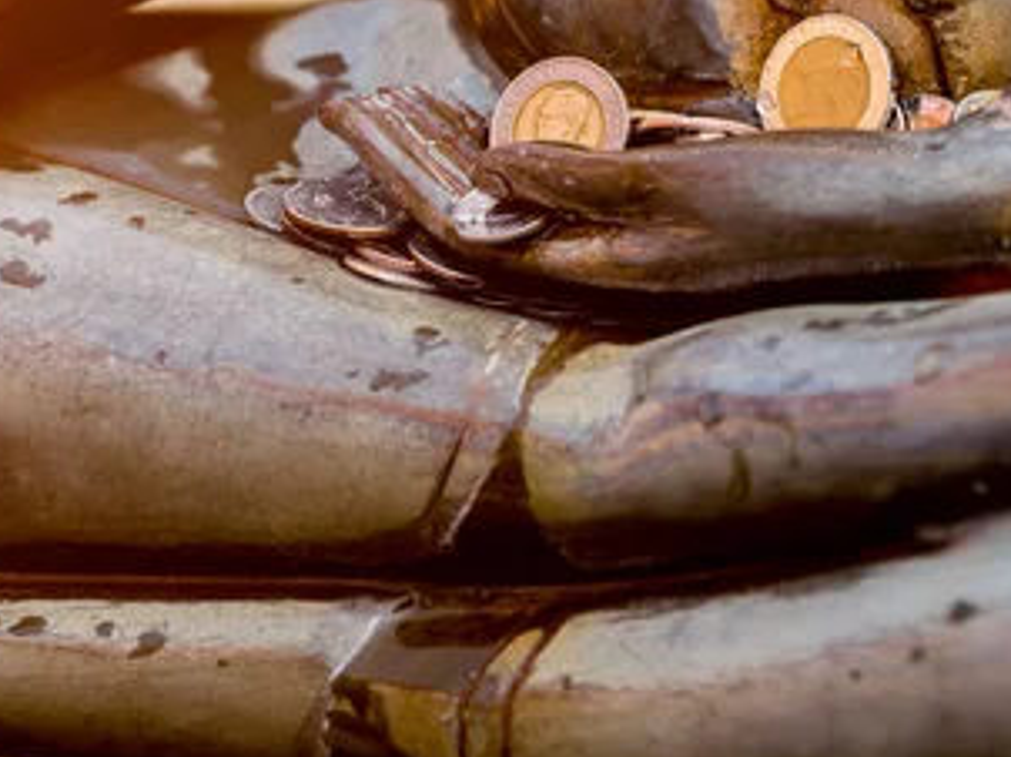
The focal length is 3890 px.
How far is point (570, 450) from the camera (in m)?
0.695
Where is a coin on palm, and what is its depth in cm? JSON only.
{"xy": [564, 108], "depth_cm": 77.3}
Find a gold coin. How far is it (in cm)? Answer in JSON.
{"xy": [828, 78], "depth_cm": 77.3}
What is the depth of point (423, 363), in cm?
72.5
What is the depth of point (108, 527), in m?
0.742
